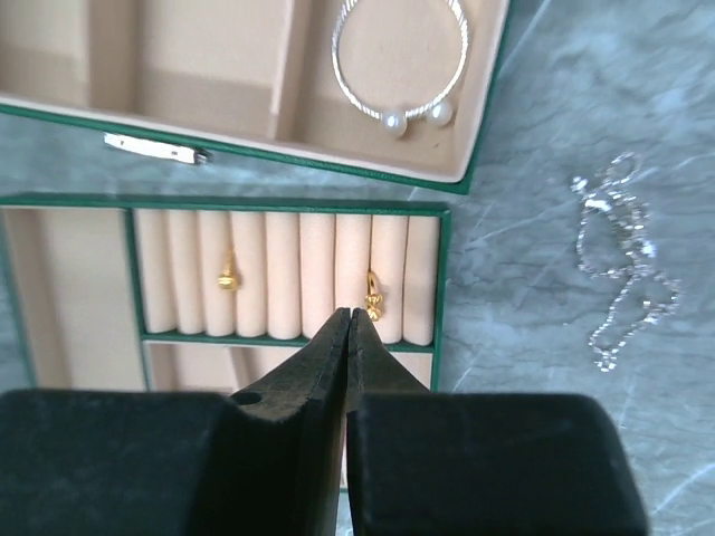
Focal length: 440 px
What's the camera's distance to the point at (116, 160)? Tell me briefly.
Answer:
Depth: 21.6 cm.
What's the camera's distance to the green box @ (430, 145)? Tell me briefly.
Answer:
Depth: 19.7 cm.
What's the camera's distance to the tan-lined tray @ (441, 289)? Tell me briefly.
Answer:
Depth: 19.8 cm.
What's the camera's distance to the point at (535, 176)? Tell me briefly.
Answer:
Depth: 20.3 cm.
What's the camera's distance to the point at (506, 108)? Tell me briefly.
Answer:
Depth: 19.5 cm.
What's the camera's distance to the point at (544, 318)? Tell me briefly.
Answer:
Depth: 22.2 cm.
